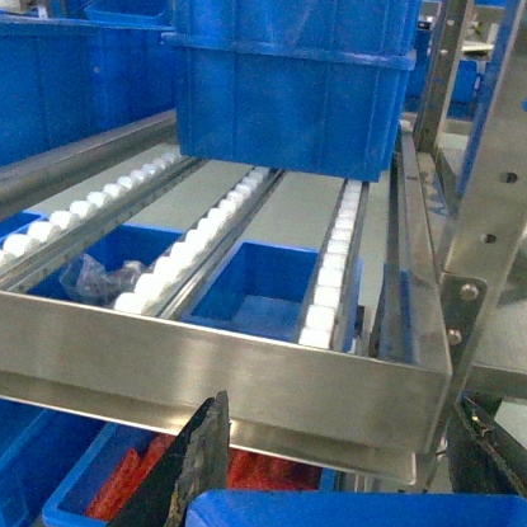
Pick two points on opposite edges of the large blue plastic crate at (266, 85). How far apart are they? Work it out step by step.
Actual size ≈ 31.8 cm
Edge pixels: (178, 85), (405, 85)
Apparent size = 405 − 178 = 227 px
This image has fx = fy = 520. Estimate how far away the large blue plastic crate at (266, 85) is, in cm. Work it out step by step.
Distance = focal length × actual size / apparent size = 520 × 31.8 / 227 = 72.8 cm
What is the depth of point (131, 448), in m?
0.824
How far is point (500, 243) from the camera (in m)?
0.384
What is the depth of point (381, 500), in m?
0.065
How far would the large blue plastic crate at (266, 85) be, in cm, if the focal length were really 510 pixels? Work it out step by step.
Distance = focal length × actual size / apparent size = 510 × 31.8 / 227 = 71.4 cm
